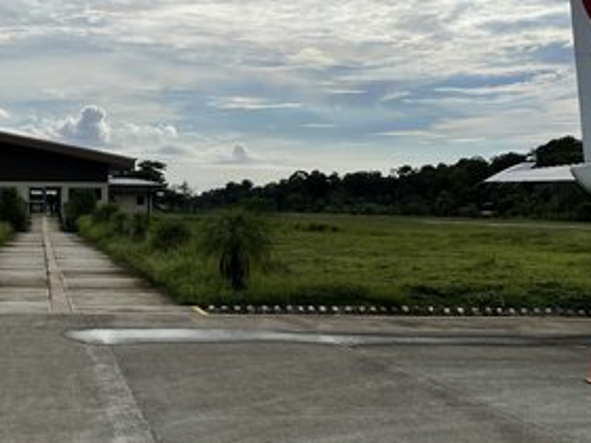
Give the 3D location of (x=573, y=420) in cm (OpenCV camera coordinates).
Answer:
(236, 171, 965)

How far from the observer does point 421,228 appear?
208 feet

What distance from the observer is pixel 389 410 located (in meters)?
9.82

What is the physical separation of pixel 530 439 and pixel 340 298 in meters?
10.7

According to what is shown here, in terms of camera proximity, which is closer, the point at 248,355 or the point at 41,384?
the point at 41,384

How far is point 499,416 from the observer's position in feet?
31.9

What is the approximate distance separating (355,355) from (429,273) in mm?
13656

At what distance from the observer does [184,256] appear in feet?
86.4

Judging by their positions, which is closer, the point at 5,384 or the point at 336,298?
the point at 5,384

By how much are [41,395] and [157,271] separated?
14.1m

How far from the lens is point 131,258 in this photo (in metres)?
29.8

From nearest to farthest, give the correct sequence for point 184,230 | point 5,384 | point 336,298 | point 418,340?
1. point 5,384
2. point 418,340
3. point 336,298
4. point 184,230

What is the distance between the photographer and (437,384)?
11.3 meters

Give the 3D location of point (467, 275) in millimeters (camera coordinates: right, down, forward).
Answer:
(4030, 1268, 26081)

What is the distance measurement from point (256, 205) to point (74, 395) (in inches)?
476

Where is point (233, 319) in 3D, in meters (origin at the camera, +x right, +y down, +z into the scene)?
(-1.02, 1.60, 17.30)

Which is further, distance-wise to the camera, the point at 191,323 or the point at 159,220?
the point at 159,220

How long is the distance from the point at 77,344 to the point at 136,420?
4.95 m

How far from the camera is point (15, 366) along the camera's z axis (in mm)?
11817

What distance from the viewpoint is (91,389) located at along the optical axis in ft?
34.5

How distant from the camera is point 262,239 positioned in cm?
2051

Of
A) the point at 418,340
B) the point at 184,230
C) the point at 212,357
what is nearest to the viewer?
the point at 212,357

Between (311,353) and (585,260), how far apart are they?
21836 mm
